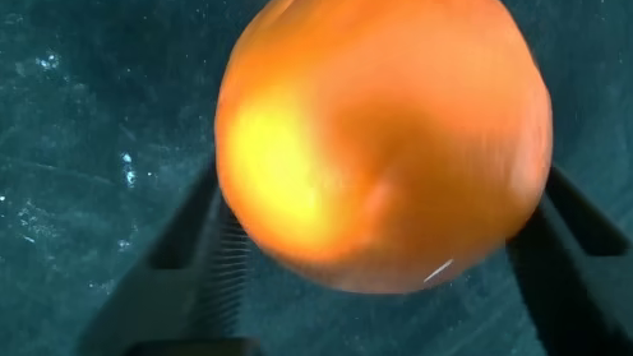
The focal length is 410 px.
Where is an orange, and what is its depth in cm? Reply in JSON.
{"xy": [383, 120], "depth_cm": 5.7}
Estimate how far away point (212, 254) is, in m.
0.07
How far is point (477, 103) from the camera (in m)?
0.06
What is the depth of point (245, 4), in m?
0.11
